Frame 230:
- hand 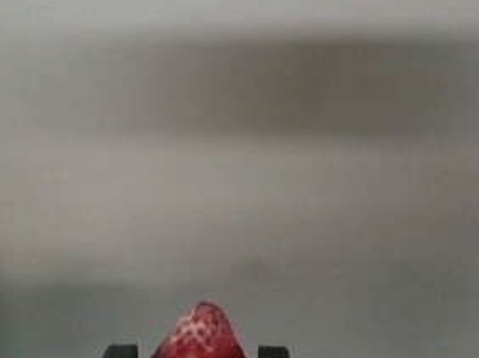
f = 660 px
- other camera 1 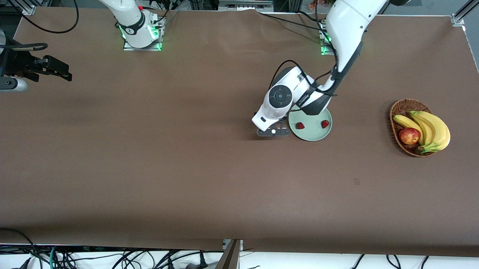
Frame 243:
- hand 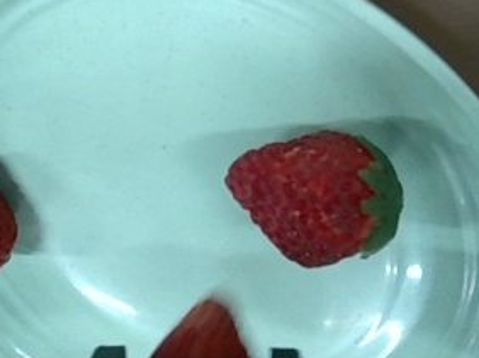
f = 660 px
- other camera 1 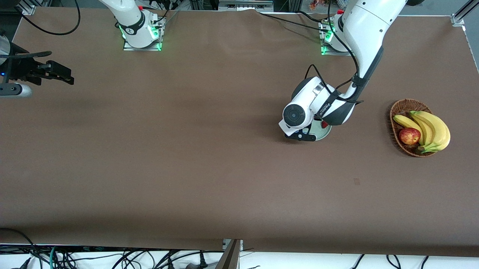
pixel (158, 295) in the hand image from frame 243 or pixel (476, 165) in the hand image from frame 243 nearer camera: pixel (476, 165) in the hand image from frame 243
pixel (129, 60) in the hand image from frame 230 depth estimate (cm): 18.8
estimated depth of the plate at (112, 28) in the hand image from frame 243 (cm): 16.4
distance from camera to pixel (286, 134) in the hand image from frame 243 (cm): 16.7
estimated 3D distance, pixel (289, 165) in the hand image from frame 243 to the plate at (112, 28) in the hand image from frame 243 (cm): 5.8
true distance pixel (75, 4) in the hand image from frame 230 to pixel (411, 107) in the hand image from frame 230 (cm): 10.1
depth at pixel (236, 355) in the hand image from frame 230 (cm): 15.6
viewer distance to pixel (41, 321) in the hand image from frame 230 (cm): 21.9
